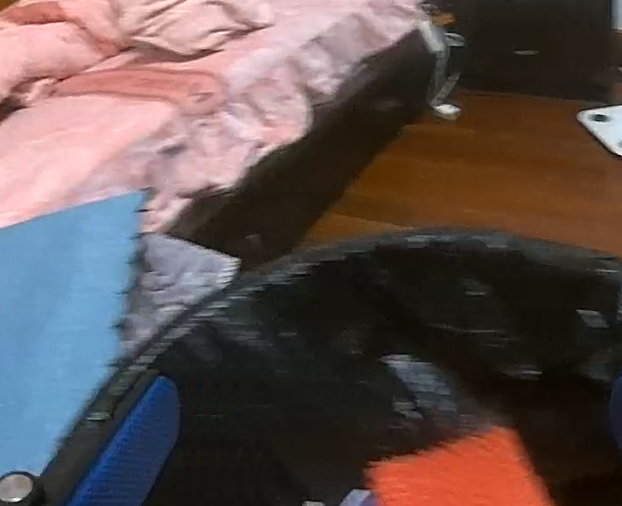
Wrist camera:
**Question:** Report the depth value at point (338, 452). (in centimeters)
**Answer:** 34.1 centimeters

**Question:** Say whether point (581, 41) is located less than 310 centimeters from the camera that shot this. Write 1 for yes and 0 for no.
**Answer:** 1

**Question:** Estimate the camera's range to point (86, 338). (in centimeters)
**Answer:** 36.8 centimeters

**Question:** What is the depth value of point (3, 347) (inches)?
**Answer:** 14.5 inches

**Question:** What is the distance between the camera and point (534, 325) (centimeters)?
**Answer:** 29.8 centimeters

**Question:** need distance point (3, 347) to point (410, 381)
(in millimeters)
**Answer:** 311 millimeters

